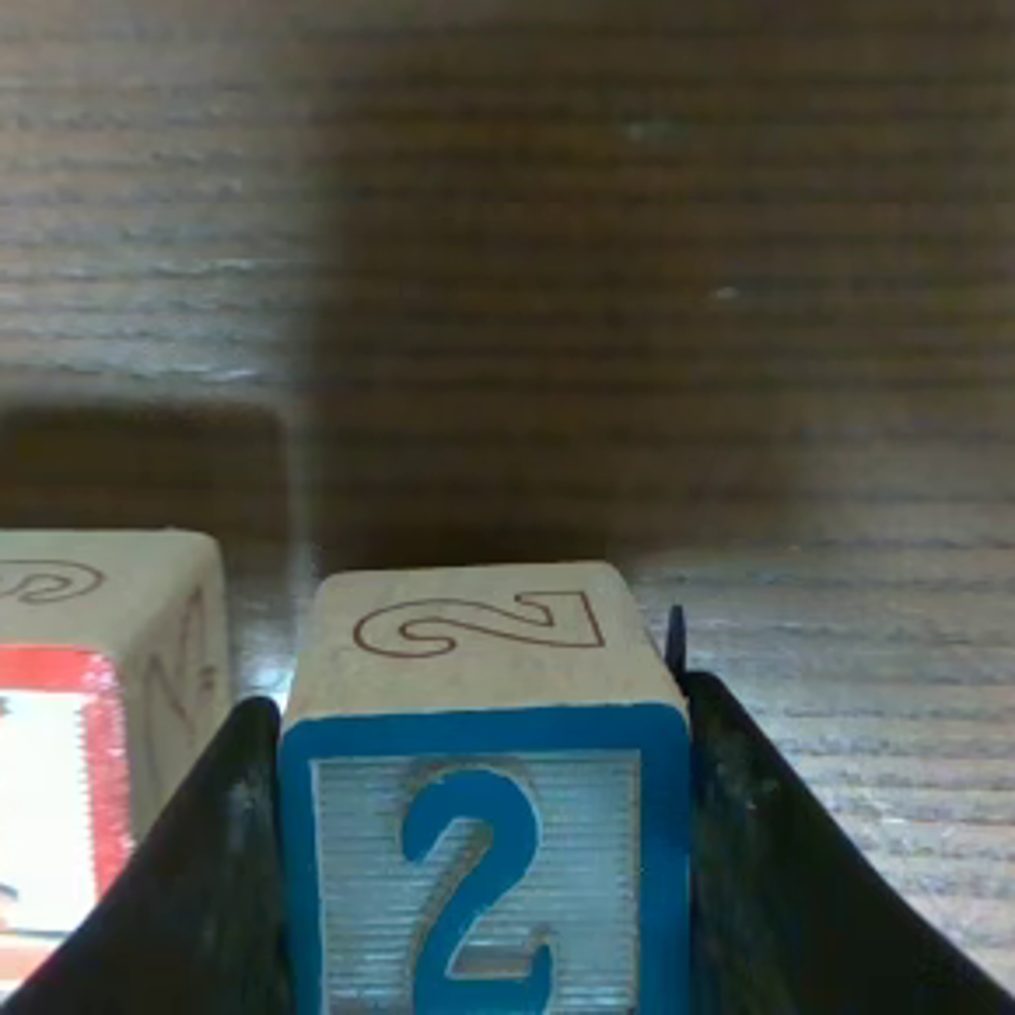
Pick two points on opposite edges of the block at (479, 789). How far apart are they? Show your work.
Real size ≈ 2.8 cm
Endpoints: (281, 789), (687, 789)
Size in the image = 687 − 281 = 406 px
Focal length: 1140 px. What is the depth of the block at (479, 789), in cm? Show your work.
Distance = focal length × real size / size in the image = 1140 × 2.8 / 406 = 7.9 cm
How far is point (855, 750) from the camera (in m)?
0.117
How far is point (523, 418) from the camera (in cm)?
11.4
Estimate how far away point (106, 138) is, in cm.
11.2
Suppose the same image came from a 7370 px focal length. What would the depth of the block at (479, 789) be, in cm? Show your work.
Distance = focal length × real size / size in the image = 7370 × 2.8 / 406 = 50.8 cm
